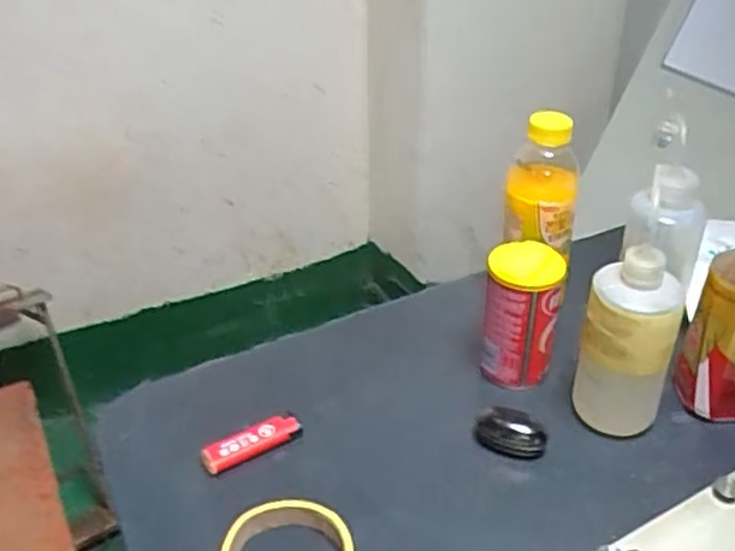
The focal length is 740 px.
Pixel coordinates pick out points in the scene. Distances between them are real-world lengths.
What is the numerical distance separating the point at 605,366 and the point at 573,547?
144 mm

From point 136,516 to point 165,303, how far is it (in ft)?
4.268

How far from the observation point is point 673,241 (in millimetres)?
675

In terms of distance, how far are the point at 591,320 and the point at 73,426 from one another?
4.609 ft

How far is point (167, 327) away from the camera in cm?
181.8

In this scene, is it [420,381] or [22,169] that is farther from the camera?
[22,169]

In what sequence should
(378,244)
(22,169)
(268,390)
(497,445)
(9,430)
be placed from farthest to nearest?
(378,244), (22,169), (9,430), (268,390), (497,445)

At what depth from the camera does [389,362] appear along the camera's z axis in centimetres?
70.2

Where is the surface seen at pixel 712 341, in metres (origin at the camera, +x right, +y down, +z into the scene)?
(0.287, 0.055, 0.599)

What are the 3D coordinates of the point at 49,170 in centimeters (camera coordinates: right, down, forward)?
(-67.4, -22.7, 163.7)

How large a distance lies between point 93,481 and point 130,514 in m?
1.169

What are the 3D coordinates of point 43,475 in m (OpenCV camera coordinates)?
(-0.428, 0.265, 1.046)

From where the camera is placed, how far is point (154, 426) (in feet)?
2.156

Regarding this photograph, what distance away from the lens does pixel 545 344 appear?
650 mm

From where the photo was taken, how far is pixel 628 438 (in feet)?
2.031

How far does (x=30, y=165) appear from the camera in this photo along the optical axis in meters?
1.635

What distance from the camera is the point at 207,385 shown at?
691mm

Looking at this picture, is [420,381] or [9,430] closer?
[420,381]

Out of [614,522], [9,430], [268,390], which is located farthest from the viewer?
[9,430]

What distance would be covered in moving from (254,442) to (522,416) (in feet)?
0.726

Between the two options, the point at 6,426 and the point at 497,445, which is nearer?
the point at 497,445

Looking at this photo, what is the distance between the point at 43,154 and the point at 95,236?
0.205m

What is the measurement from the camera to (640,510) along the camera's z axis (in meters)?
0.547
